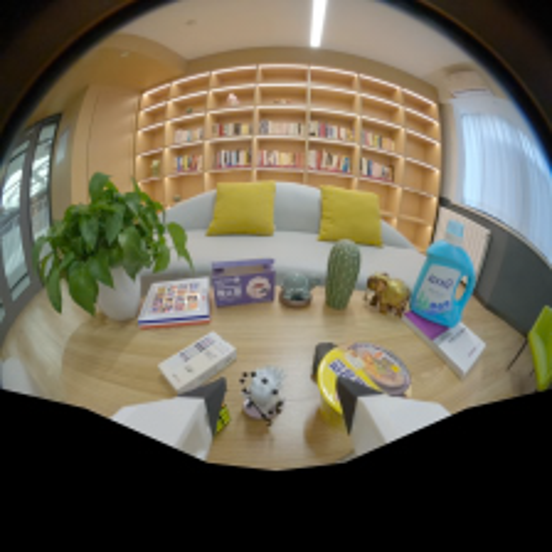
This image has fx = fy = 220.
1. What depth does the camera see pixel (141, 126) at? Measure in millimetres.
1867 millimetres
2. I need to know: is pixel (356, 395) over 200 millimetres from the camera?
No
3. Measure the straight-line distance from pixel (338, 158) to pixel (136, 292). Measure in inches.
97.8 inches
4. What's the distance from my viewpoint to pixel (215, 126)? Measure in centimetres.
207.9 centimetres
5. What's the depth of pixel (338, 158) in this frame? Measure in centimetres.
218.3 centimetres
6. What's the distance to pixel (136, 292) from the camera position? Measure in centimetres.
48.3 centimetres
